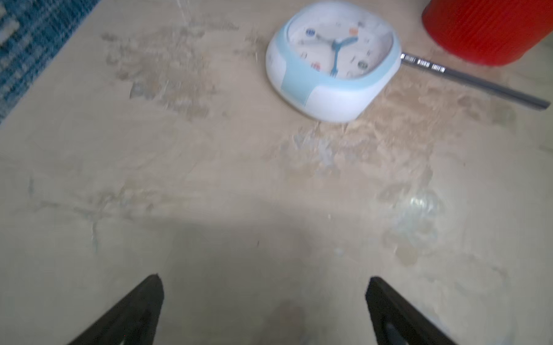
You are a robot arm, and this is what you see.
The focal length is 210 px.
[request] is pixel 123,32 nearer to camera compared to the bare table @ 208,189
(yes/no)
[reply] No
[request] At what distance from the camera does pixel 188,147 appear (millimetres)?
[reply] 157
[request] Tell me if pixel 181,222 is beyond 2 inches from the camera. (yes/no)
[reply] Yes
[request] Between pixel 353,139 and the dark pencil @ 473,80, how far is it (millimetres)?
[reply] 143
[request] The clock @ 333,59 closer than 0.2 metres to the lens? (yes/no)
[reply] Yes
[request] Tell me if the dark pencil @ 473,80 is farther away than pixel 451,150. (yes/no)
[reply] Yes
